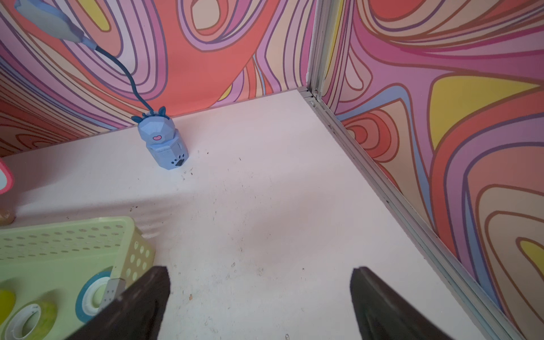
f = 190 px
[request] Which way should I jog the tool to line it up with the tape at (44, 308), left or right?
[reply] Left.
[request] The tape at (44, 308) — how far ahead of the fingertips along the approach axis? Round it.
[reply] 0.08 m.
